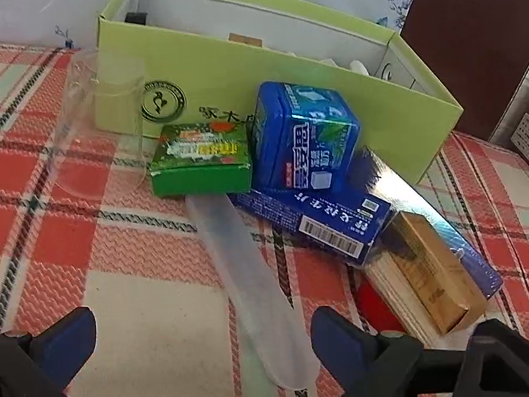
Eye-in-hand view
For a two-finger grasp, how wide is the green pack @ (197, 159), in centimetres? 5.9 centimetres
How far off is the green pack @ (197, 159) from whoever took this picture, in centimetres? 25.5 centimetres
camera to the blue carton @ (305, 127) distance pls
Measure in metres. 0.236 metres
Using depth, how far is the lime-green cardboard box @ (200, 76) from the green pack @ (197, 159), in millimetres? 59 millimetres
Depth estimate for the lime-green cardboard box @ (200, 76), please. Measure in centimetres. 27.0 centimetres
